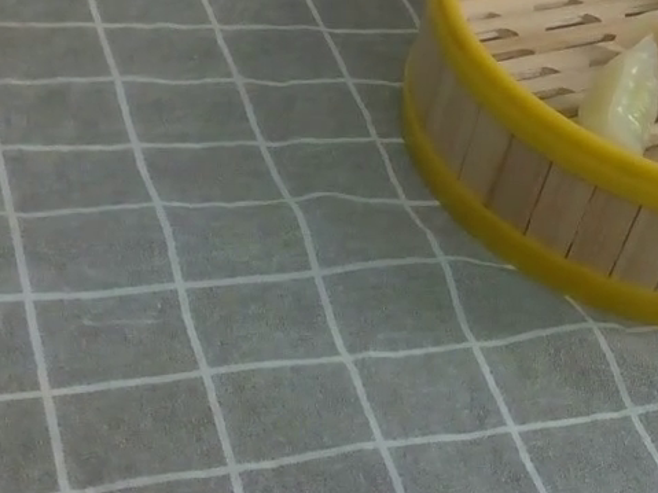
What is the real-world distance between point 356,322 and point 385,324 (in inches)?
0.42

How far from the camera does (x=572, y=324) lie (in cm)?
47.3

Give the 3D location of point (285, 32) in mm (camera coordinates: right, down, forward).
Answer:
(-19, -99, 590)

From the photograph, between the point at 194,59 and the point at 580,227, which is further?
the point at 194,59

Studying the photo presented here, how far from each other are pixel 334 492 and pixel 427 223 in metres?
0.147

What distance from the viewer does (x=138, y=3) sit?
22.86 inches

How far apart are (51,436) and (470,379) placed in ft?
0.475

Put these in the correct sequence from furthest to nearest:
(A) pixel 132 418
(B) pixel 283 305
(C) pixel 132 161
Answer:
1. (C) pixel 132 161
2. (B) pixel 283 305
3. (A) pixel 132 418

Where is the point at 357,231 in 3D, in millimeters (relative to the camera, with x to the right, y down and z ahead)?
(11, -6, 487)

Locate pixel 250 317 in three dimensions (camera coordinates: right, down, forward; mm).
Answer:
(-27, 25, 444)

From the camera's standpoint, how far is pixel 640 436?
436mm

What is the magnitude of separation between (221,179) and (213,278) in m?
0.058

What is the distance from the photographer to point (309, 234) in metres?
0.481

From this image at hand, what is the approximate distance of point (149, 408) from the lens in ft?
1.326

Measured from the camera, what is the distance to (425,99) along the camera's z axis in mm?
505

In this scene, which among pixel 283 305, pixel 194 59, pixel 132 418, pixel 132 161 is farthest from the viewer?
pixel 194 59

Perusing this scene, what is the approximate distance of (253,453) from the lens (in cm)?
39.8

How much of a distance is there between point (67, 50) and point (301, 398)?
0.205m

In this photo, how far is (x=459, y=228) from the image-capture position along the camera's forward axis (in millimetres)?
504

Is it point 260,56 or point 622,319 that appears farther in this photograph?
point 260,56

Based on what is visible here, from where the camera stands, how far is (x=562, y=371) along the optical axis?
0.454 meters

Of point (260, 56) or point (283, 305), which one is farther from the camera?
point (260, 56)

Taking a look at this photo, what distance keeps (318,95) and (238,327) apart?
0.504 ft
